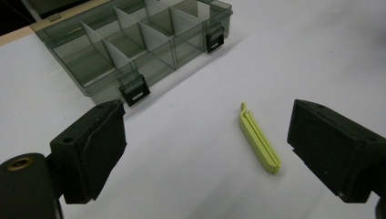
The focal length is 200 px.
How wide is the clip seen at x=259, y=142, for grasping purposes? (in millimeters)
14 millimeters
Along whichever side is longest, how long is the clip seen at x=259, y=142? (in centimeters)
5.6 centimeters
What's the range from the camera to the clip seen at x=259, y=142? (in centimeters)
15.6 centimeters
